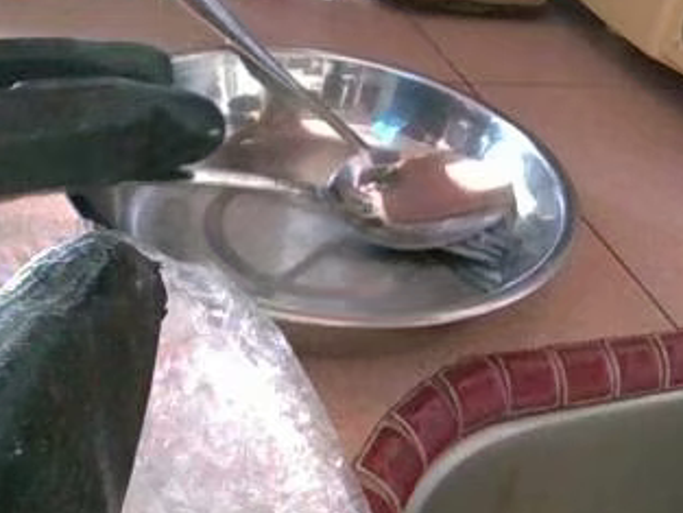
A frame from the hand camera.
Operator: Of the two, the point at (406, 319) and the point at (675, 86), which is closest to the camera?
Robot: point at (406, 319)
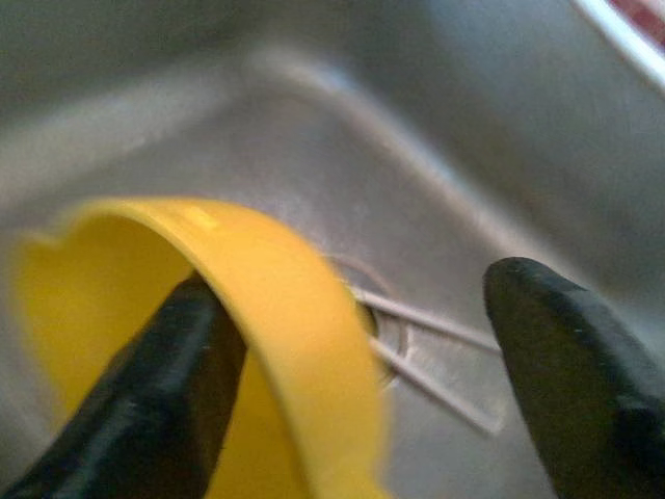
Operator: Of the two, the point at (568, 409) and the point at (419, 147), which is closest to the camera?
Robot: point at (568, 409)
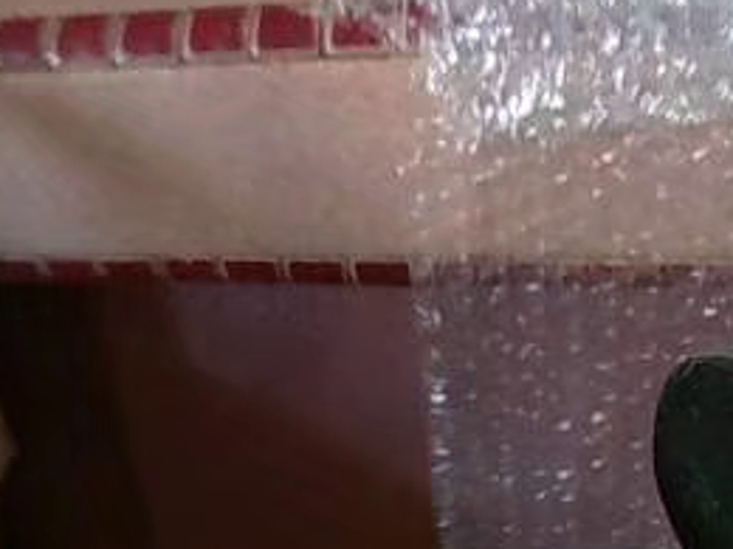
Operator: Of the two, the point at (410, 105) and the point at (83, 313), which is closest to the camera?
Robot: point at (410, 105)
